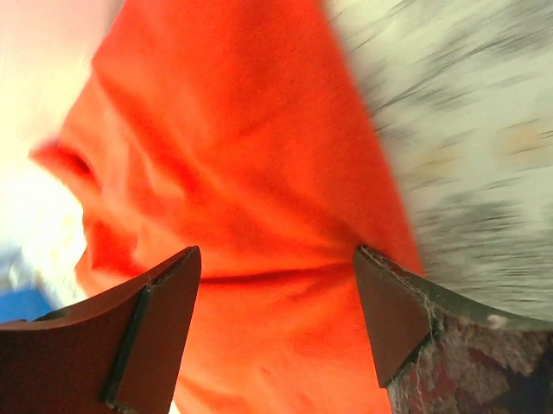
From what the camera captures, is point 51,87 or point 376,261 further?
point 51,87

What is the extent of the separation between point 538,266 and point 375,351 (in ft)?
0.204

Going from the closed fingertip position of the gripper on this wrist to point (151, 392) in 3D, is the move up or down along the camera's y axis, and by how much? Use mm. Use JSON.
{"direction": "down", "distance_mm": 33}

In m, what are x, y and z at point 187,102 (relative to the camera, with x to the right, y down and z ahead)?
(-0.046, -0.055, 0.169)

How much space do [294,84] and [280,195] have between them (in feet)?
0.158

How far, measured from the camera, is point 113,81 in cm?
19.5

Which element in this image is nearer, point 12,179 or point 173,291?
point 173,291

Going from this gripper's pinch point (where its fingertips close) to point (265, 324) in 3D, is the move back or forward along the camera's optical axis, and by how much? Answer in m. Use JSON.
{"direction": "forward", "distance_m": 0.036}

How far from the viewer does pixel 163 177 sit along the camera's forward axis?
195 millimetres

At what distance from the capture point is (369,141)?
0.438 ft

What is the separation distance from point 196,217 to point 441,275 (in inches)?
4.97

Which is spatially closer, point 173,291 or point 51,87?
point 173,291

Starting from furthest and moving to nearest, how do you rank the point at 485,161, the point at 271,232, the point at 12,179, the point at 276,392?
the point at 12,179
the point at 276,392
the point at 271,232
the point at 485,161

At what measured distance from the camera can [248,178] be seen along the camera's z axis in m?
0.161

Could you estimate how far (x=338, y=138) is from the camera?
137mm

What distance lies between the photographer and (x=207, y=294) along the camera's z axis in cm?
20.2

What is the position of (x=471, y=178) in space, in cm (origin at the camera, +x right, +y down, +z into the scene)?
(6.6, -1.1, 11.6)

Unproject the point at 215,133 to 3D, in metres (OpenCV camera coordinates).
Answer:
(-0.031, -0.038, 0.163)

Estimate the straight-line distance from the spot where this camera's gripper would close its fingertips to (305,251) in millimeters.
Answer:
16

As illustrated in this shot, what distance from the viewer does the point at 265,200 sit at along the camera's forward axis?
0.521ft

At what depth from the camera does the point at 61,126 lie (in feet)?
0.880

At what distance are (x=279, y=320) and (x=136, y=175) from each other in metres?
0.128

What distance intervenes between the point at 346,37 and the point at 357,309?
114 millimetres

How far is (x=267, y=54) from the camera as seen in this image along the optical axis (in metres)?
0.141

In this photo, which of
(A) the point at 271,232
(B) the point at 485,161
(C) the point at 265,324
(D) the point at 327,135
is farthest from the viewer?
(C) the point at 265,324

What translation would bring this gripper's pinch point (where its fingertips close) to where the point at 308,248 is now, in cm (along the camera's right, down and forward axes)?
(1.4, -0.1, 0.7)

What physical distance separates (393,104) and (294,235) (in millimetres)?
69
